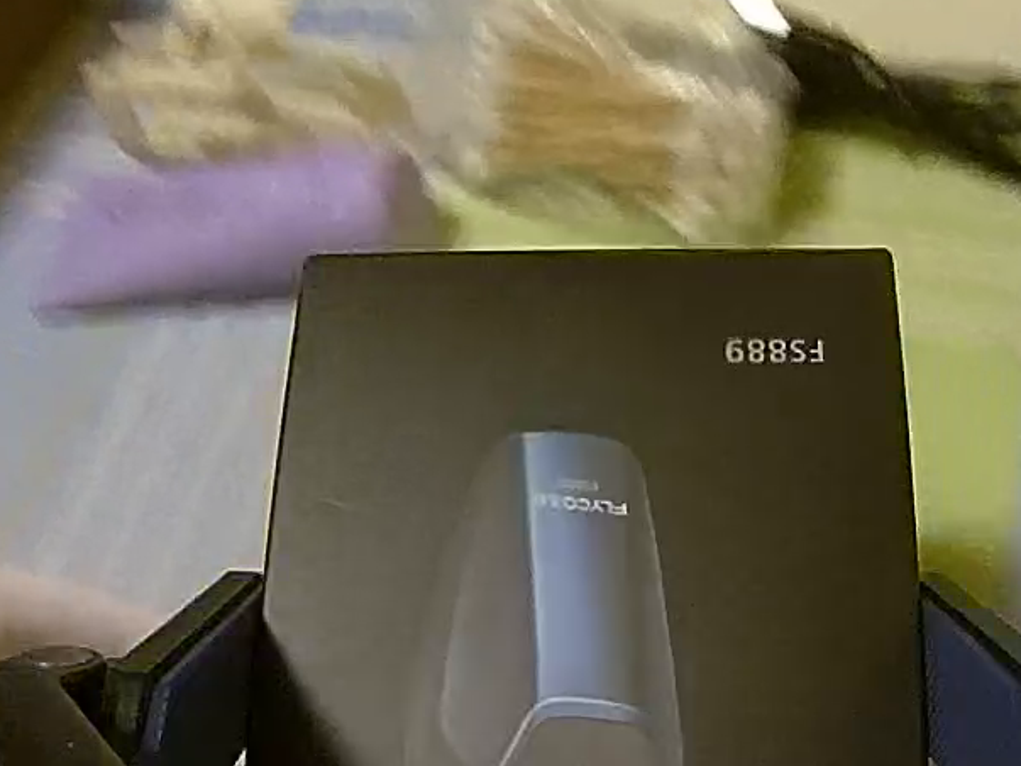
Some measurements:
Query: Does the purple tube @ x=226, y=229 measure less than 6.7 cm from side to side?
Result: yes
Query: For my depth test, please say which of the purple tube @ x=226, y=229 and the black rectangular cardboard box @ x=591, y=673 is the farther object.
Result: The more distant is the purple tube.
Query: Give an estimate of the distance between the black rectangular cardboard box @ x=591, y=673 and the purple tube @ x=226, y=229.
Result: Somewhere around 0.199 m.
